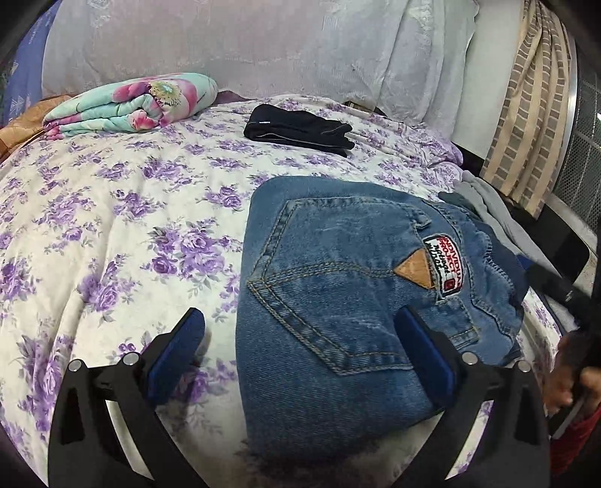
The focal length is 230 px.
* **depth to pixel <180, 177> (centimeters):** 25
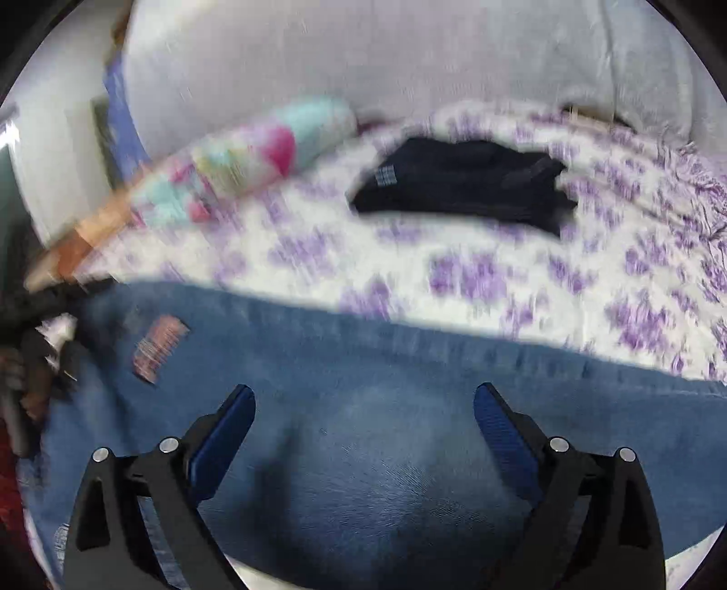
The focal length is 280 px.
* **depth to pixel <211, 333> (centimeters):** 19
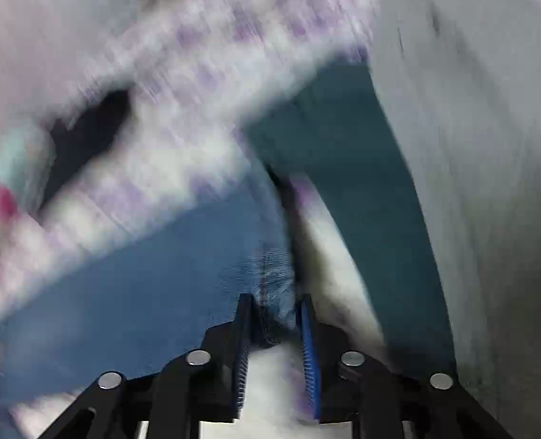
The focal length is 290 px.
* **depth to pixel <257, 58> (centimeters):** 30
